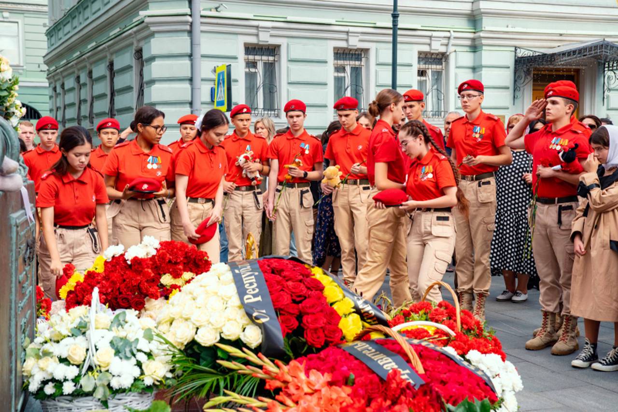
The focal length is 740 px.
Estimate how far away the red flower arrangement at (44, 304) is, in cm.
410.5
